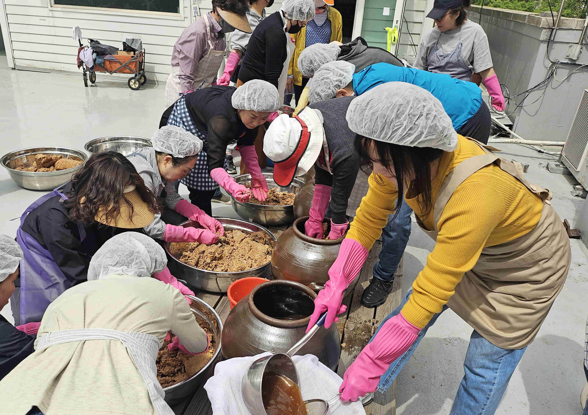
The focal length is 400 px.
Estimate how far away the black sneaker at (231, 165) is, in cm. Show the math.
Edge pixels: (226, 154), (232, 174)
Real span across the line of sight ≈ 21.6 cm
Apparent span = sqrt((232 - 226)^2 + (174 - 154)^2) = 21 px
Distance from the camera = focal length * real span / apparent span = 400 * 21.6 / 21 = 411.4 cm
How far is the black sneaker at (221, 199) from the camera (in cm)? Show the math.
Edge pixels: (211, 199), (230, 203)
Real span across the line of sight ≈ 17.9 cm
Apparent span = sqrt((230 - 211)^2 + (203 - 199)^2) = 19 px
Distance from the camera = focal length * real span / apparent span = 400 * 17.9 / 19 = 376.8 cm
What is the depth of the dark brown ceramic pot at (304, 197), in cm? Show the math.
Edge pixels: (306, 178), (300, 217)
Real span across the line of sight ≈ 25.1 cm
Apparent span = sqrt((306 - 300)^2 + (217 - 178)^2) = 39 px
Distance from the camera = focal length * real span / apparent span = 400 * 25.1 / 39 = 257.4 cm
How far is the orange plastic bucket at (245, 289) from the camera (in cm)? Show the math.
Edge pixels: (230, 308), (268, 279)
Real span across the line of sight ≈ 24.8 cm
Apparent span = sqrt((268 - 230)^2 + (308 - 279)^2) = 48 px
Distance from the camera = focal length * real span / apparent span = 400 * 24.8 / 48 = 206.7 cm
